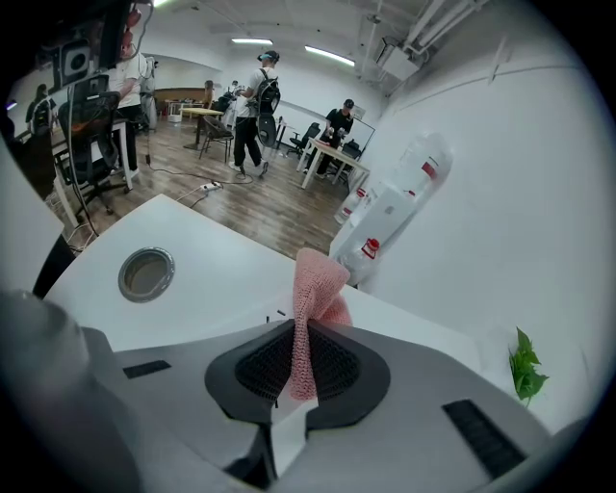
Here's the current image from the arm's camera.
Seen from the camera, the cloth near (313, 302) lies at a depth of 0.11 meters.
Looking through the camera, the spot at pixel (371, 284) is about 1.07 meters away.
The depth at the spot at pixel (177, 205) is 0.18 meters.
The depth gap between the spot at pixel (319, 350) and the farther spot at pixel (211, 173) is 1.59 meters.
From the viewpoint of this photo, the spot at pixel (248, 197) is 1.63 meters away.
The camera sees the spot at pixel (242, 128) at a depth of 1.57 meters.
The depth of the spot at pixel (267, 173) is 2.29 meters.
